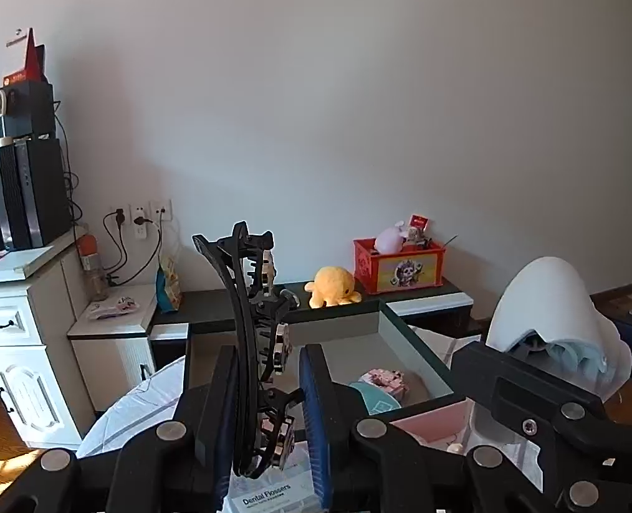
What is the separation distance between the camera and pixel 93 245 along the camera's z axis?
1.287 meters

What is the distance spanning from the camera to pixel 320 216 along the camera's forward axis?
1.559 metres

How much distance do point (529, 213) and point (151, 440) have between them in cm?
209.7

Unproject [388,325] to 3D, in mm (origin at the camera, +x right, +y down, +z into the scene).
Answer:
(104, 98, 534)

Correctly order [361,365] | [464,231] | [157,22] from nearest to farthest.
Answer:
[361,365] < [157,22] < [464,231]

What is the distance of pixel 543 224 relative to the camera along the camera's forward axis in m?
1.833

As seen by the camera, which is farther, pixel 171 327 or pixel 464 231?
pixel 464 231

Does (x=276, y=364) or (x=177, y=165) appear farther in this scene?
(x=177, y=165)

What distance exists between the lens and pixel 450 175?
1637mm

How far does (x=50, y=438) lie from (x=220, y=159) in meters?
1.256

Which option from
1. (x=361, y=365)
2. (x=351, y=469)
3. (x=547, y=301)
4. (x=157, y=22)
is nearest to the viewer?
(x=351, y=469)

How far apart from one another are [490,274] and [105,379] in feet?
5.935

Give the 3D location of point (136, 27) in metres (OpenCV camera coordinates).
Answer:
(-0.675, -0.910, 1.190)

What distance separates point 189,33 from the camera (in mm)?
1248

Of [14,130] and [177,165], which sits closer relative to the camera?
[14,130]

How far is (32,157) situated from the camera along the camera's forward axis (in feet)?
3.163

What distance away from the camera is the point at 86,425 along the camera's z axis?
110.4 centimetres

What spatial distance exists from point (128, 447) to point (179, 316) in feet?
4.346

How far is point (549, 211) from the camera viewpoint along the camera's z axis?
1.820 metres

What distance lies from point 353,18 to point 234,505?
163.7 cm

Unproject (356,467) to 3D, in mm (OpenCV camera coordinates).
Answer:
(10, 45, 73)

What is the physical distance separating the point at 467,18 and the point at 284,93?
0.981m

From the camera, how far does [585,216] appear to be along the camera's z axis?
6.222ft
